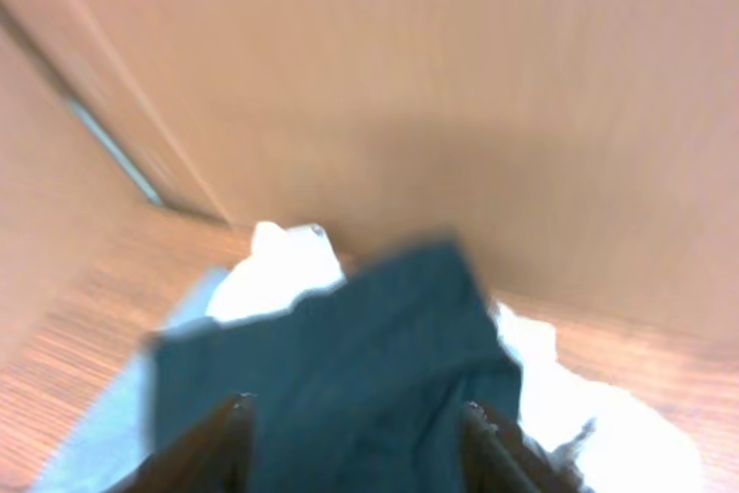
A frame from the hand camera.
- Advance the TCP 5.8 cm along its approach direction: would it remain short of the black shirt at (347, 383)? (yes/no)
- Yes
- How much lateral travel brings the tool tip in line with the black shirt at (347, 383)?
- Left 0.5 cm
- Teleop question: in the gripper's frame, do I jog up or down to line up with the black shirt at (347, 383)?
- Down
